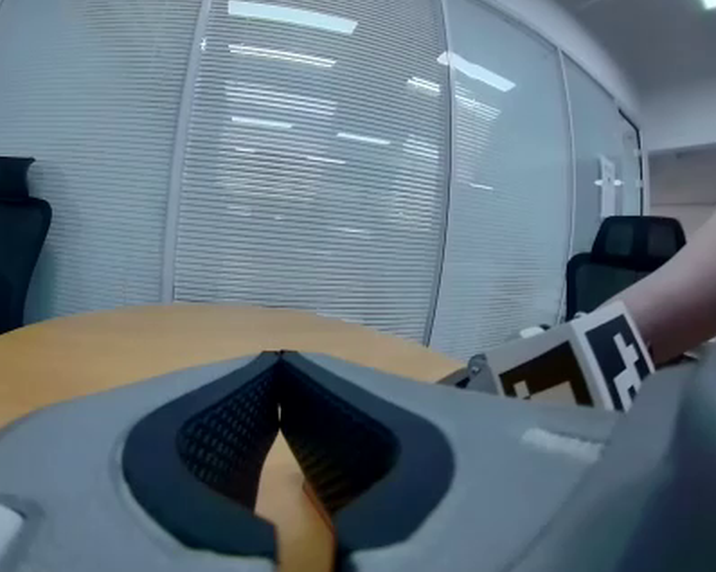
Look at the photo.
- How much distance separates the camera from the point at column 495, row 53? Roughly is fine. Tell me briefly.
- The depth of the point at column 495, row 53 is 117 cm.
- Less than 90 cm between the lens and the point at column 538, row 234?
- no
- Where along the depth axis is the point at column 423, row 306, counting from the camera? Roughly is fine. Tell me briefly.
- The point at column 423, row 306 lies at roughly 127 cm from the camera.
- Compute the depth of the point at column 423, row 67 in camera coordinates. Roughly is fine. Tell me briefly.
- The point at column 423, row 67 has a depth from the camera of 101 cm.
